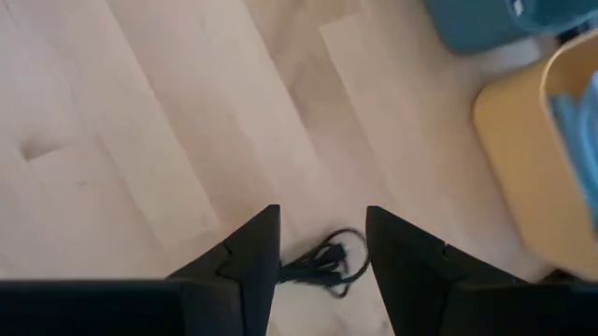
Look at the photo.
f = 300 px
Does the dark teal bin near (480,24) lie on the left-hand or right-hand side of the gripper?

The answer is right.

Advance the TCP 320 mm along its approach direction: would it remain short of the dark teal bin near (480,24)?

No

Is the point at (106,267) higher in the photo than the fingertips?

No.

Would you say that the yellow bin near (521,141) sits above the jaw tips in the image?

Yes.

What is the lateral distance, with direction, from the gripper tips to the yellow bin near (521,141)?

16.7 cm right or so.

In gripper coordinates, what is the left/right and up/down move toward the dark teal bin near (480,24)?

It's 12.9 cm right and 7.7 cm up in the gripper's frame.

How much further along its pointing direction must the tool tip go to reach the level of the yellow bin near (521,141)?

Roughly 13.6 cm.

